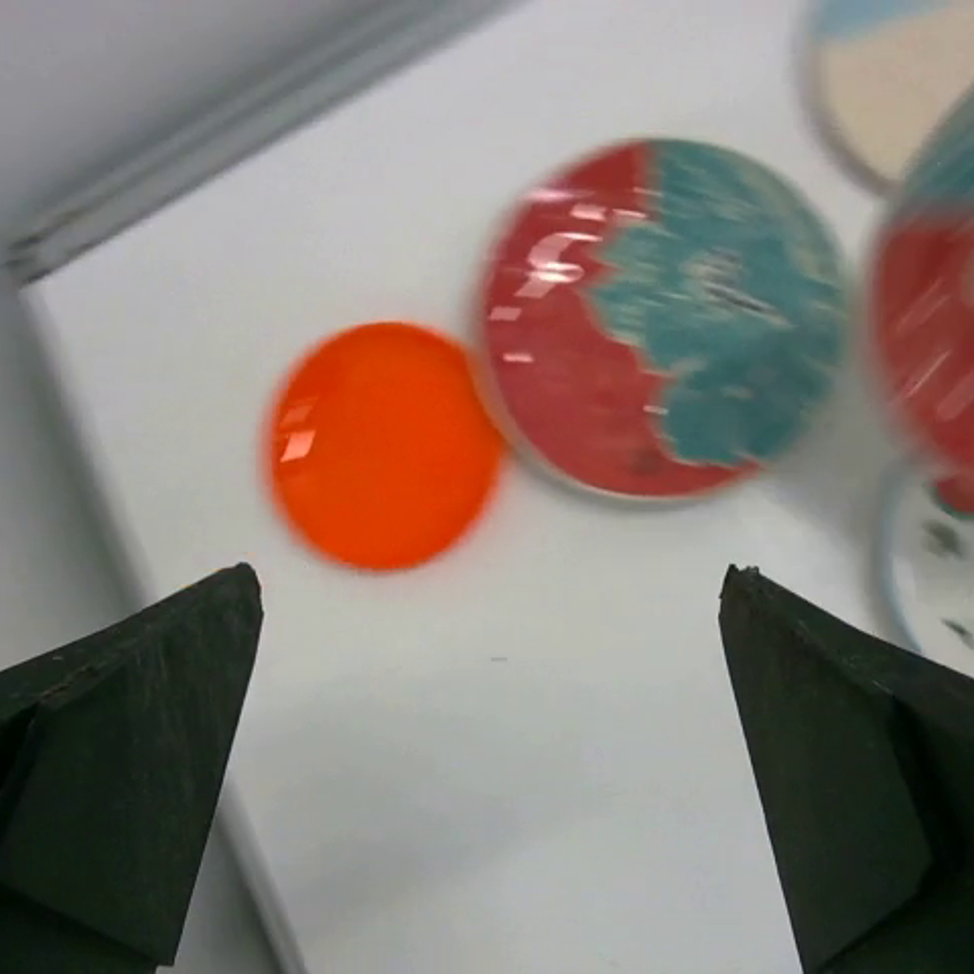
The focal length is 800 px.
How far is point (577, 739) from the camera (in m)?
0.462
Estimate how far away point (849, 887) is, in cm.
9.2
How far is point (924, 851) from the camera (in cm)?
7.5
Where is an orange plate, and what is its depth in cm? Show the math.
Location: (382, 437)
Endpoints: (333, 337), (426, 560)
Size in the image = sqrt((426 - 333)**2 + (560 - 337)**2) = 242 px
Actual size ~ 15.1 cm
Depth = focal length * actual size / size in the image = 800 * 15.1 / 242 = 49.9 cm
